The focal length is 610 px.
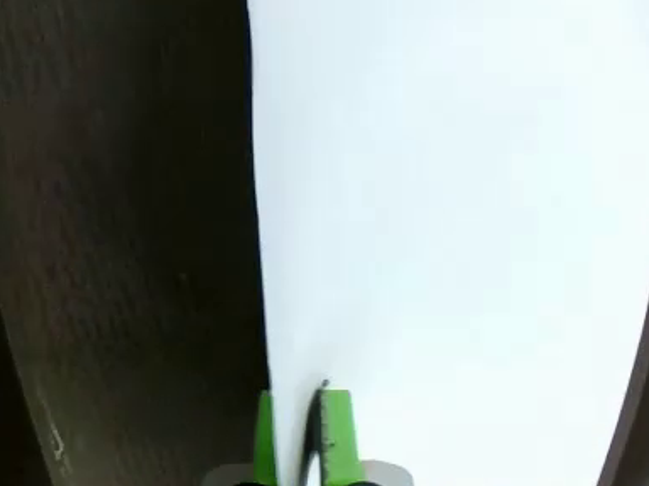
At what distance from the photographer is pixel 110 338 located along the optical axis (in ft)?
0.493

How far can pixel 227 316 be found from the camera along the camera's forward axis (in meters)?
0.161

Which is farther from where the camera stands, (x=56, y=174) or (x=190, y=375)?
(x=190, y=375)

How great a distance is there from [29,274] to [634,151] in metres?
0.198

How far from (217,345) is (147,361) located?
0.064ft

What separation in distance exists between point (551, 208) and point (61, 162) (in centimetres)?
14.6

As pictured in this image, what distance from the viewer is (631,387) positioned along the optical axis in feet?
0.848

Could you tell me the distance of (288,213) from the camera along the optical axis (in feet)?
0.486

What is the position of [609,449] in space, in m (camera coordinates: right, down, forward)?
(0.144, 0.103, 0.273)

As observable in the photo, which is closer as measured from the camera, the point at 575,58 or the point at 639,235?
the point at 575,58

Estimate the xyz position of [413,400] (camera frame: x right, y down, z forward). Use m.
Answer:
(0.029, 0.051, 0.191)

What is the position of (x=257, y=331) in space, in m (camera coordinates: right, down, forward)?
(-0.018, 0.024, 0.166)

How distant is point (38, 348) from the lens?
0.143 metres

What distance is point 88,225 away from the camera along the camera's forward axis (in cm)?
13.8

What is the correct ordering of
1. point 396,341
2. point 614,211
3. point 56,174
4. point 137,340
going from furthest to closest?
point 614,211
point 396,341
point 137,340
point 56,174

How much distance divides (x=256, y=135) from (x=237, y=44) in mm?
22

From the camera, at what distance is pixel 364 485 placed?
10.9 cm

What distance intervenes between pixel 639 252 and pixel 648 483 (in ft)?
0.479

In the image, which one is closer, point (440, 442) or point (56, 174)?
point (56, 174)

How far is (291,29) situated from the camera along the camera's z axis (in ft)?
0.436

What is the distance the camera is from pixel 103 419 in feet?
0.517

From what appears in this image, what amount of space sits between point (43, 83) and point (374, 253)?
0.310ft

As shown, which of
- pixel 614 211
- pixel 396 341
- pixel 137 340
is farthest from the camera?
pixel 614 211
